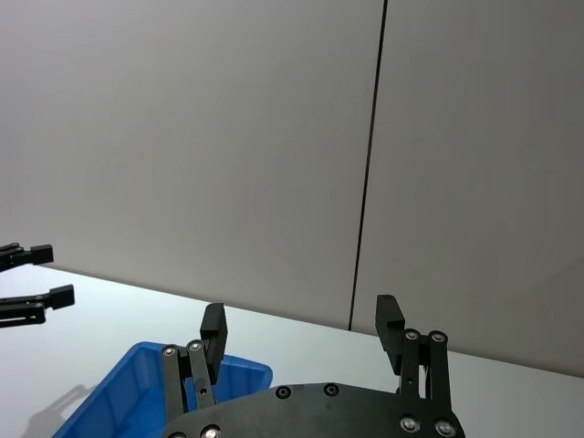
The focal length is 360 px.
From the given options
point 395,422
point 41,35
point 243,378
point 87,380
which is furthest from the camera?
point 41,35

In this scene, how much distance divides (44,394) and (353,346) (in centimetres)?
42.7

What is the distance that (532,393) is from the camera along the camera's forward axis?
46.0cm

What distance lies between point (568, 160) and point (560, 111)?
0.056 m

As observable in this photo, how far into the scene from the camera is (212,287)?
638 millimetres

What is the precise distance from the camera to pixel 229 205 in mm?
564

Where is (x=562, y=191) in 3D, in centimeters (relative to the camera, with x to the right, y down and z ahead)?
(31.8, -3.3, 41.5)

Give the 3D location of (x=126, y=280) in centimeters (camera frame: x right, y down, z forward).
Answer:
(-31.6, 11.8, 69.2)

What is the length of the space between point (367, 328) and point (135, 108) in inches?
19.61

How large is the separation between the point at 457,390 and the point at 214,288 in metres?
0.404

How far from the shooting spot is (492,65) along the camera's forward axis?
392mm

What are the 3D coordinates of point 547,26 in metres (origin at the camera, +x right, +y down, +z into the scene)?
(0.264, -0.198, 0.366)

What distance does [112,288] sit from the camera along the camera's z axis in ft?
2.192

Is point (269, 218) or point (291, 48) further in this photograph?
point (269, 218)

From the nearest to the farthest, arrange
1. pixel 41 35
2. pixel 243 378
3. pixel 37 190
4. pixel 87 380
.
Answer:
1. pixel 243 378
2. pixel 87 380
3. pixel 41 35
4. pixel 37 190

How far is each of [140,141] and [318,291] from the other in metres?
0.369

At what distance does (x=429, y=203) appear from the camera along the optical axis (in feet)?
1.540

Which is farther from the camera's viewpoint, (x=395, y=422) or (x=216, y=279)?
(x=216, y=279)

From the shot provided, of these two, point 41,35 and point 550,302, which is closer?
point 550,302

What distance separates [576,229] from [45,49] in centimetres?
78.1

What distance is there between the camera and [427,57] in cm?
41.0

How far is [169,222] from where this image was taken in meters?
0.611

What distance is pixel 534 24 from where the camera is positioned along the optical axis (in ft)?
1.209
